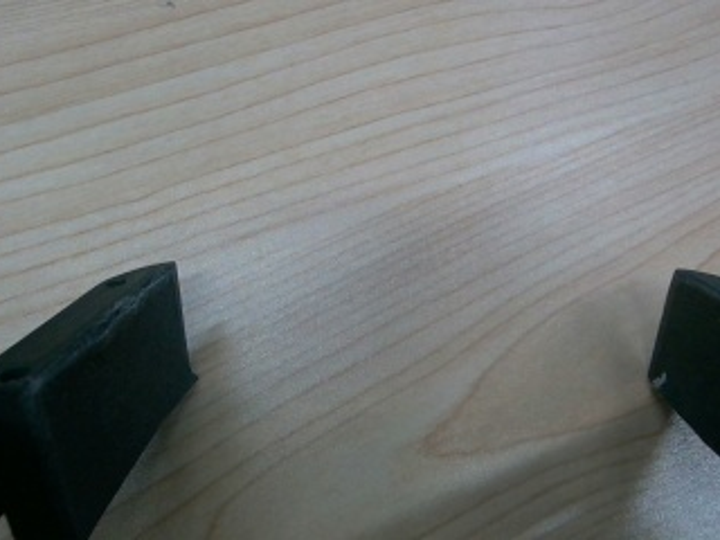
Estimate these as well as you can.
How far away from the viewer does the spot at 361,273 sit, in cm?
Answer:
10.5 centimetres.
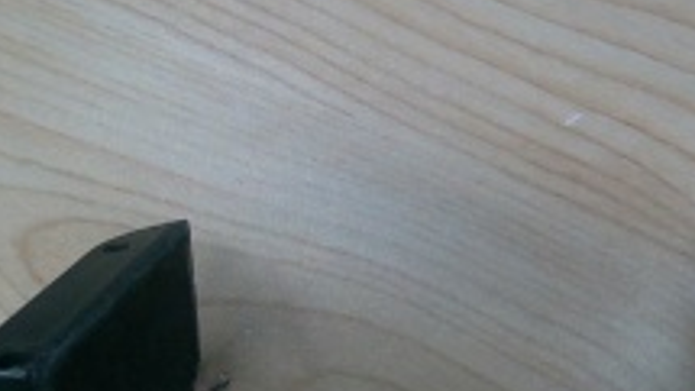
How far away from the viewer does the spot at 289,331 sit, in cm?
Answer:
10.5 centimetres.
